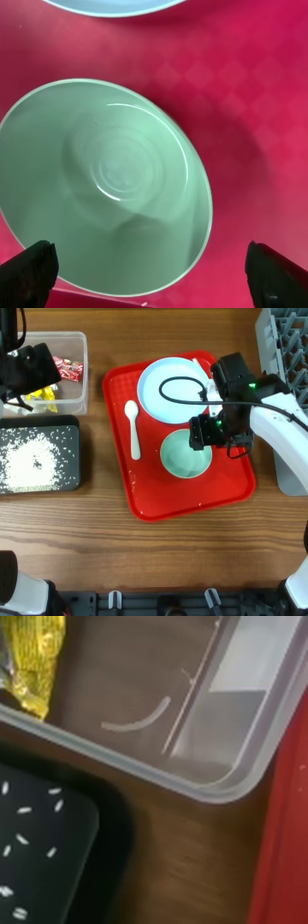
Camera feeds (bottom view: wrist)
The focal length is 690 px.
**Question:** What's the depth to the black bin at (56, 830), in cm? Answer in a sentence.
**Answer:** From the viewpoint of this photo, the black bin at (56, 830) is 34.8 centimeters away.

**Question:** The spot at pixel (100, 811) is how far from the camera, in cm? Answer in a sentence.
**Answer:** The range from the camera to the spot at pixel (100, 811) is 35.3 centimeters.

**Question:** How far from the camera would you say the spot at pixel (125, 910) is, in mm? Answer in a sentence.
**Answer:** Relative to the camera, the spot at pixel (125, 910) sits at a depth of 360 millimeters.

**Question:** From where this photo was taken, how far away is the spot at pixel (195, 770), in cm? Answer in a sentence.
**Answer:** From where the picture was taken, the spot at pixel (195, 770) is about 30.0 centimeters away.

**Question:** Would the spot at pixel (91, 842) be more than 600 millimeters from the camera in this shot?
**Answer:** no

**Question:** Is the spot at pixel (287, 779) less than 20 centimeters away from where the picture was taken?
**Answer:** no

